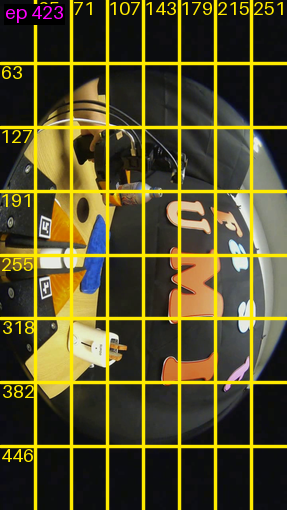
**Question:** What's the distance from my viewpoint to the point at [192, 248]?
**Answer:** Around 62.8 cm.

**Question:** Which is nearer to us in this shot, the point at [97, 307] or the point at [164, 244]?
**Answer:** The point at [97, 307].

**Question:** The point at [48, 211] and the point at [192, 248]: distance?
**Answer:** Around 68.5 cm.

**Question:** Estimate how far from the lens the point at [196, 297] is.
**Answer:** Around 49.1 cm.

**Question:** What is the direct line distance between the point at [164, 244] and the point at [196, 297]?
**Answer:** Around 31.7 cm.

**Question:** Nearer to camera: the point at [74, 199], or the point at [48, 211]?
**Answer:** The point at [48, 211].

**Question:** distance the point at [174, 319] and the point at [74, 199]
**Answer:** Around 60.9 cm.

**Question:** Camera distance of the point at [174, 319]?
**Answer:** Around 45.6 cm.

